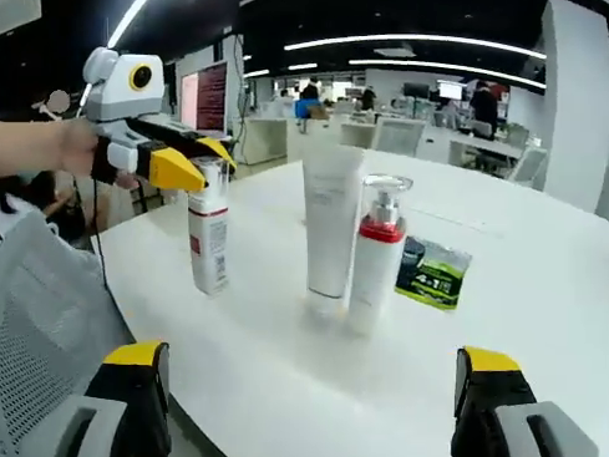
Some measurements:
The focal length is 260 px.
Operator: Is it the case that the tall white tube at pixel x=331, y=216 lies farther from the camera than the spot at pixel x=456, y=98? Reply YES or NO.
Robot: NO
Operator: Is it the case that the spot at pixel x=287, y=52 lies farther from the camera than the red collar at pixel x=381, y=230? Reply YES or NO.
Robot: YES
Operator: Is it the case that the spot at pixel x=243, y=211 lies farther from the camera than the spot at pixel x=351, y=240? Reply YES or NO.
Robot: YES
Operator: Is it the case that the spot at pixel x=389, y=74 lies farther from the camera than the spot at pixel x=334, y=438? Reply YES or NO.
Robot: YES
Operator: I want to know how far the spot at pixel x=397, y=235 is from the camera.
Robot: 20.6 centimetres
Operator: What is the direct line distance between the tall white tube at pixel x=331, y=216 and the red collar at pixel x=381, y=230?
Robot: 4.9 centimetres
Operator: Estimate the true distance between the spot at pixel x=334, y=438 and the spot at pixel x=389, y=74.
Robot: 642.1 centimetres
